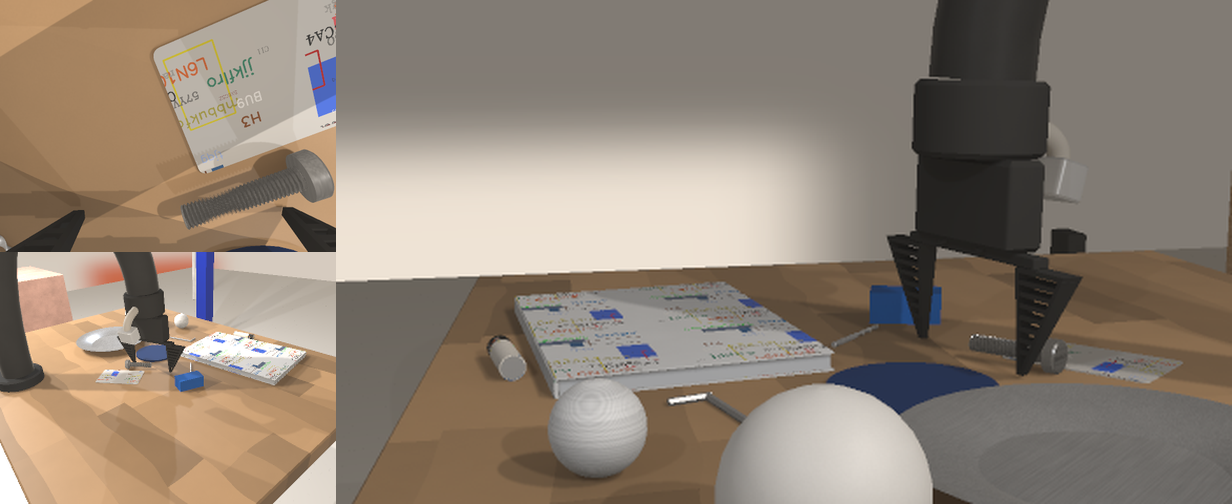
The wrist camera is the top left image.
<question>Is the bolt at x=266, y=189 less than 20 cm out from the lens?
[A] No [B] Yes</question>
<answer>[B]</answer>
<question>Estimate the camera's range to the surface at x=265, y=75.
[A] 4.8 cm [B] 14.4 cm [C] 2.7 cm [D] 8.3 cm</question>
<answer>[D]</answer>
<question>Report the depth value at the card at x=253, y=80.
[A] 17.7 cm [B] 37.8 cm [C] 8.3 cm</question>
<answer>[C]</answer>
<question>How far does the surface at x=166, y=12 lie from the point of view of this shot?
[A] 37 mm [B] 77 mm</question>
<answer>[B]</answer>
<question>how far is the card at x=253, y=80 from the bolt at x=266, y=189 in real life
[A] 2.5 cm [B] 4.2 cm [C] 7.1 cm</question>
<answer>[B]</answer>
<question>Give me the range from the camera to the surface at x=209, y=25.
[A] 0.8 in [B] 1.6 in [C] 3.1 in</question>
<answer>[C]</answer>
